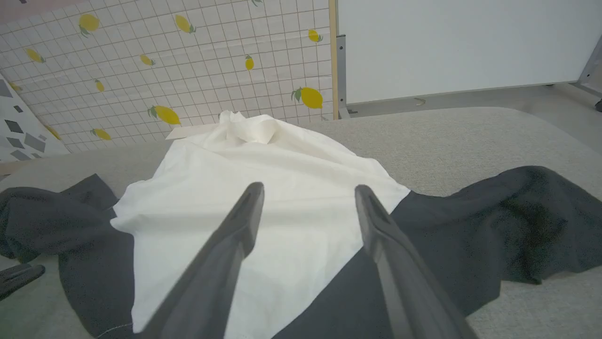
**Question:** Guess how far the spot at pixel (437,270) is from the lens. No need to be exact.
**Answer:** ~19 cm

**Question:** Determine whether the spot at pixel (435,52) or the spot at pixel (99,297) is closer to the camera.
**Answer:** The spot at pixel (99,297)

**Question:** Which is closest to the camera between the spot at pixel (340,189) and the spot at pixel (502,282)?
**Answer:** The spot at pixel (502,282)

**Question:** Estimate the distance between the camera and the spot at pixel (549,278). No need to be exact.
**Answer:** ~17 cm

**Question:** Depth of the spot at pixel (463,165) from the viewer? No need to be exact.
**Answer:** ~28 cm

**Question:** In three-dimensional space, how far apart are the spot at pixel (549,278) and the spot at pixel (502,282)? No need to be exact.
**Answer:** ~4 cm

